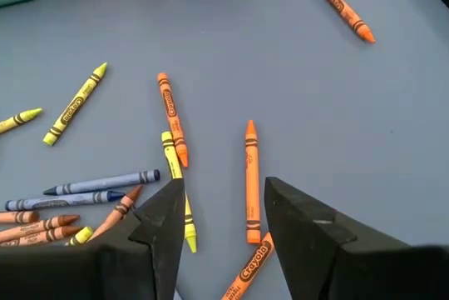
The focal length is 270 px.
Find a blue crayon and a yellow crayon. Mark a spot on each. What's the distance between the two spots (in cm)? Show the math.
Blue crayon: at (148, 176), depth ≈ 20.5 cm
Yellow crayon: at (170, 154), depth ≈ 20.6 cm
Gap across the image ≈ 2.3 cm
Depth gap = 20.6 − 20.5 = 0.1 cm
Distance = √(gap across the image² + depth gap²) = √(2.3² + 0.1²) = 2.3 cm
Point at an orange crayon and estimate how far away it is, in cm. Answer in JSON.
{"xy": [165, 88], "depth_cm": 23.2}
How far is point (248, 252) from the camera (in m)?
0.177
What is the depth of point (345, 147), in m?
0.200
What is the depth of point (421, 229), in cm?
17.1
